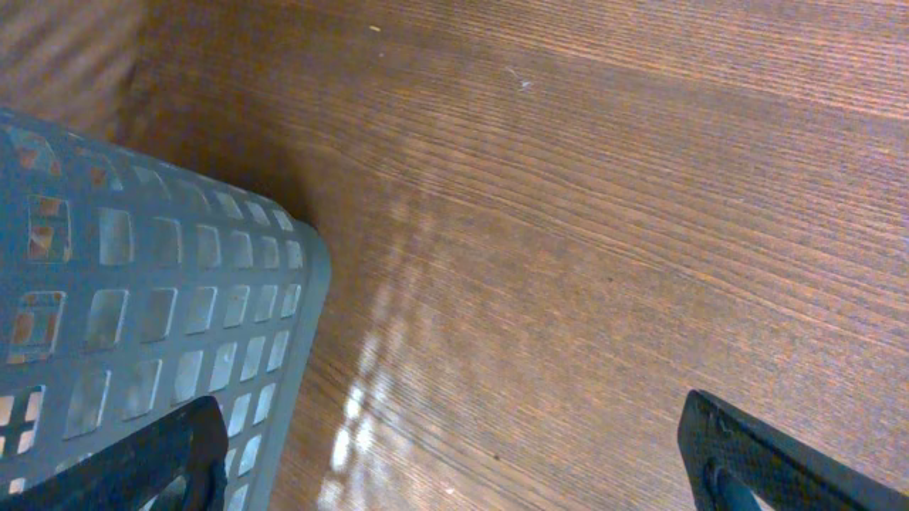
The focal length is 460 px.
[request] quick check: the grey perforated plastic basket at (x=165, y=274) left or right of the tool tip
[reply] left
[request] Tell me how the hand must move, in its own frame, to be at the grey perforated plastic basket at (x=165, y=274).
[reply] left by 12.7 cm, down by 2.3 cm and forward by 10.6 cm
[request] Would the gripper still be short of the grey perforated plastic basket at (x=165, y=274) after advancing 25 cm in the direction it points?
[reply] no
